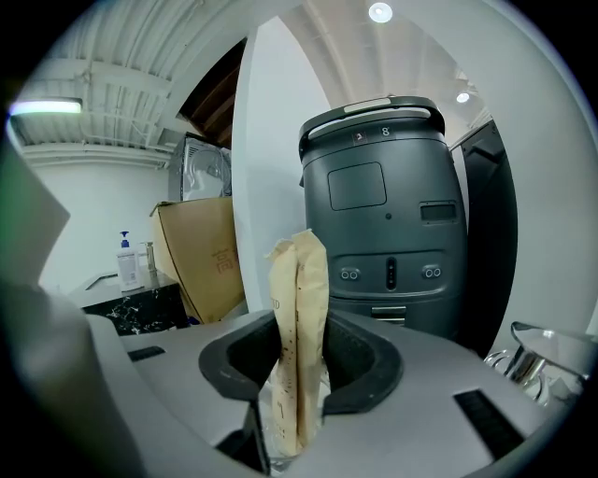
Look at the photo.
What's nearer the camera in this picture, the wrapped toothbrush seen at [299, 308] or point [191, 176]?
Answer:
Should be the wrapped toothbrush seen at [299, 308].
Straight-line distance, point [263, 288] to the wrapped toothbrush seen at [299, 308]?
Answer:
My estimate is 46.2 cm.
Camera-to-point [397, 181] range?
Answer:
Maybe 31.5 cm.
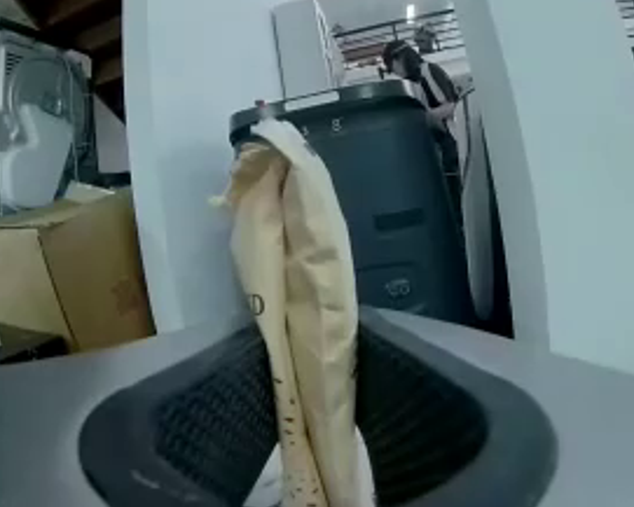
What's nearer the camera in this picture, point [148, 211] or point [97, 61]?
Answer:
Should be point [148, 211].
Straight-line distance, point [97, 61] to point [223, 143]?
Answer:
My estimate is 173.4 cm.
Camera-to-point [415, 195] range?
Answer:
Maybe 79.4 cm.
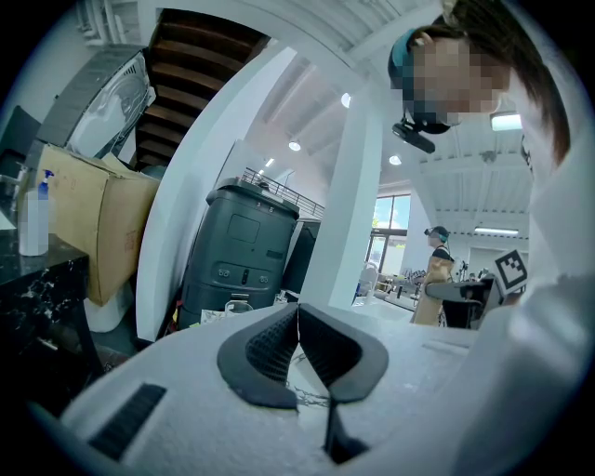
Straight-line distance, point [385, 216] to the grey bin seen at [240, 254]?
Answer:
My estimate is 644.2 cm.
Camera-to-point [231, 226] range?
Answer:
Maybe 68.3 cm.
